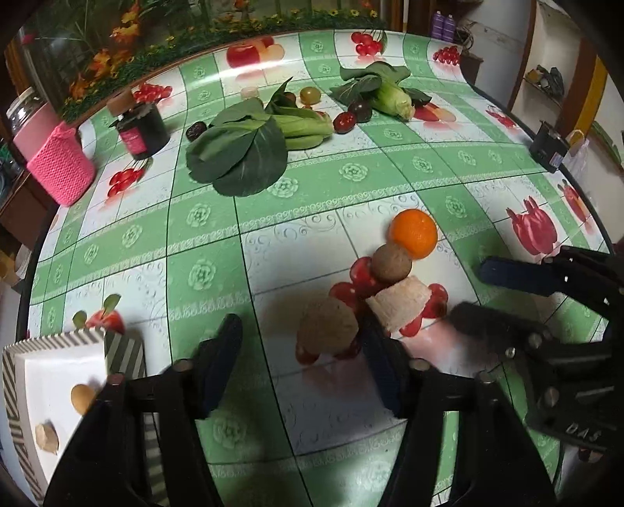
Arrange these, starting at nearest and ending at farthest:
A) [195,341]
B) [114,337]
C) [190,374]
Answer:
[190,374] → [114,337] → [195,341]

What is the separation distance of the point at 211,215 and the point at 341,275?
4.09 inches

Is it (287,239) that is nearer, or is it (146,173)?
(287,239)

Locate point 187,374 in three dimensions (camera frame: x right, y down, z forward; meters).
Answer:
(-0.039, 0.041, 0.069)

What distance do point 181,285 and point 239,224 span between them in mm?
58

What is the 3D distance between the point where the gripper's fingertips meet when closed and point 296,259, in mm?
36

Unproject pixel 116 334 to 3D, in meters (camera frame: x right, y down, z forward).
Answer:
(-0.102, 0.044, 0.099)

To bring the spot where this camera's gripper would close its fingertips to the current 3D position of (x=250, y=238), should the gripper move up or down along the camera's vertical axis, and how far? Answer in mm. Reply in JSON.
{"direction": "up", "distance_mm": 46}

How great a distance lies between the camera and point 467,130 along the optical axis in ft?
0.73

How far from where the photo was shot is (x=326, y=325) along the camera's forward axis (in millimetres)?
107

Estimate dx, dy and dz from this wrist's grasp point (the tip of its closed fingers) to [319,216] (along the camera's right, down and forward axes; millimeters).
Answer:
(13, -62, 31)

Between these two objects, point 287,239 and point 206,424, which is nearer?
point 206,424

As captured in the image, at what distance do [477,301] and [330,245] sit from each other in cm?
10.5

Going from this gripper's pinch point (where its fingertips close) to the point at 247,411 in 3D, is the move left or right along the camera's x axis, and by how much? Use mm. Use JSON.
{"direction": "left", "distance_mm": 28}

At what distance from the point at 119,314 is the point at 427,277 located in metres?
0.21

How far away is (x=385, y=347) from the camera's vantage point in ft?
0.28

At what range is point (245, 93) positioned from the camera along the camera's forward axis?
26.4 cm

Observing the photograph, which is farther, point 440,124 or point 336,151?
point 440,124

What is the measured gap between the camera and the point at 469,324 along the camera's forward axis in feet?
0.30

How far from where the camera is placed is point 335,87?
0.791 feet

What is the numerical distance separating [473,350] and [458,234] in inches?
3.24

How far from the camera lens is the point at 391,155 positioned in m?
0.19

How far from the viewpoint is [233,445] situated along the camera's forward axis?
0.10 meters

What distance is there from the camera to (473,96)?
0.29m

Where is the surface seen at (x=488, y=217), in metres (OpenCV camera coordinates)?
(0.157, -0.032, 0.153)

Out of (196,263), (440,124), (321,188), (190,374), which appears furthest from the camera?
(440,124)

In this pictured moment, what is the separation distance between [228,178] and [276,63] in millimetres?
262
